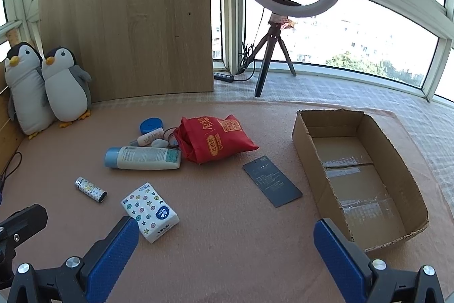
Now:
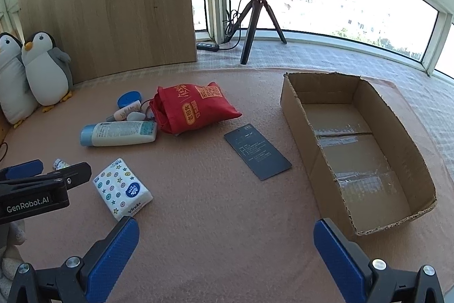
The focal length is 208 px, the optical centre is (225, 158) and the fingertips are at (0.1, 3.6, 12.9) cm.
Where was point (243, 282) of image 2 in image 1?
[260, 294]
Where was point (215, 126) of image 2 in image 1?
[234, 157]
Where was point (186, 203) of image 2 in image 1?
[210, 226]
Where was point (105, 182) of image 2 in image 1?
[134, 204]
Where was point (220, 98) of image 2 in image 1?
[240, 132]
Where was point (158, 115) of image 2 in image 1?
[183, 144]
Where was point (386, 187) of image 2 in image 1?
[384, 212]
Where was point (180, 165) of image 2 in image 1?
[204, 192]
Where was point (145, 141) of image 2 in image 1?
[169, 167]
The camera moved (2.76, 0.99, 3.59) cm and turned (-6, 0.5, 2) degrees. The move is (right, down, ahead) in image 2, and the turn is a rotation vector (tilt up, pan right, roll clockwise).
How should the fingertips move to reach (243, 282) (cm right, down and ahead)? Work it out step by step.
Same point in image 1: (260, 294)
Lens distortion: too large to triangulate
Depth by eye ~ 19.1 cm
Right of the camera ~ 1.9 cm
Down from the camera ~ 13.1 cm
Offset = (right, down, depth) - fingertips = (1.9, 13.1, 19.1) - (0.1, 3.6, 12.9) = (1.8, 9.5, 6.2) cm
Between the fingers? no
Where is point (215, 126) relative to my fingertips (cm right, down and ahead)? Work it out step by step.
Same point in image 1: (234, 157)
Lens distortion: small
Corrected for the turn = (234, 157) rotated by (6, -0.5, -2) degrees = (232, 135)
Shift in x = 232 - 215 = 17 px
Pixels from centre = 232 - 225 = 7 px
Depth = (focal length * move right - pixels from centre * move ahead) / shift = (208 * 2.76 - 7 * 3.59) / 17 = (574.08 - 25.13) / 17 = 548.95 / 17 = 32.3 cm
Right of the camera = (x - centre x) * depth / focal length = (215 - 225) * 32.3 / 208 = -1.6 cm
Down from the camera = (y - centre y) * depth / focal length = (126 - 158) * 32.3 / 208 = -5.0 cm
Offset = (right, down, depth) - fingertips = (-1.6, -5.0, 32.3) - (0.1, 3.6, 12.9) = (-1.7, -8.6, 19.4) cm
Between the fingers? no
